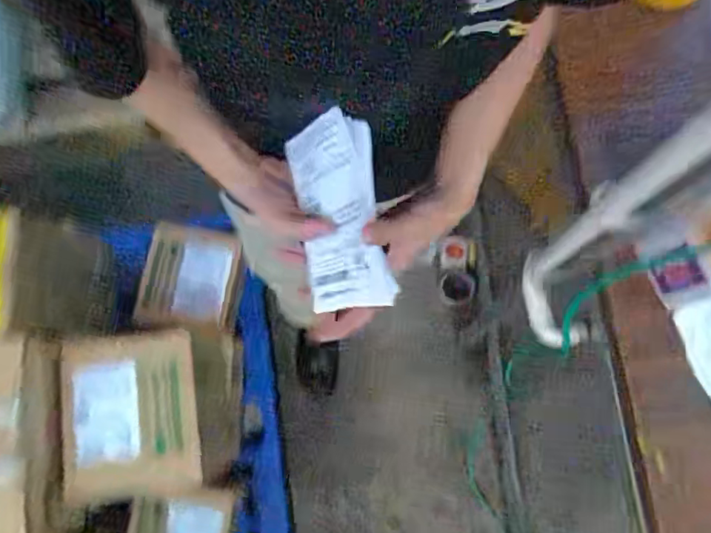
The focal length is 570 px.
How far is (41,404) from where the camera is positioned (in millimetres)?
906

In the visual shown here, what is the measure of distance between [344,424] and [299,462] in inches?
5.49

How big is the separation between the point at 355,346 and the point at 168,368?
1.785 feet

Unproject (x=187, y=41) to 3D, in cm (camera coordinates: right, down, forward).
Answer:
(-14.8, -19.9, 50.0)

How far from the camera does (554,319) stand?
2.033 ft

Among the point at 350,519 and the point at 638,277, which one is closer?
the point at 638,277

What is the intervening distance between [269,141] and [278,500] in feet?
3.061

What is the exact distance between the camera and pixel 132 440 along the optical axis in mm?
905

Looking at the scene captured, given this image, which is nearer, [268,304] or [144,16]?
[144,16]

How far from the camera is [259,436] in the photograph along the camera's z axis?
124.4 cm

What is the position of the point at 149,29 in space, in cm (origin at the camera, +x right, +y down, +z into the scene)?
(-17.5, -20.2, 48.1)

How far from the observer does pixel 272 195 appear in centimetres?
53.3

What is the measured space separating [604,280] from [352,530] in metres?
0.959

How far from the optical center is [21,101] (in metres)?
1.274

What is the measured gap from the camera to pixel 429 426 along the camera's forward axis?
137.1cm

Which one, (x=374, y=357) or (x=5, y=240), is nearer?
(x=5, y=240)

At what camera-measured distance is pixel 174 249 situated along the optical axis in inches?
48.29

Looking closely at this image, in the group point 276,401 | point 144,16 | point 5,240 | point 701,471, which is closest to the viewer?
point 144,16

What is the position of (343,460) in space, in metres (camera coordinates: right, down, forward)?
(-0.029, 0.457, 1.334)

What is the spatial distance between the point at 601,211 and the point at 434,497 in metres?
1.065

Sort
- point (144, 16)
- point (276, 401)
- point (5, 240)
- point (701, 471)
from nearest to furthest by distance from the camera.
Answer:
point (144, 16) < point (701, 471) < point (5, 240) < point (276, 401)

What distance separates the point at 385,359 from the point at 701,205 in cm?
101.4

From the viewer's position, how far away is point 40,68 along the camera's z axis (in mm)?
1319
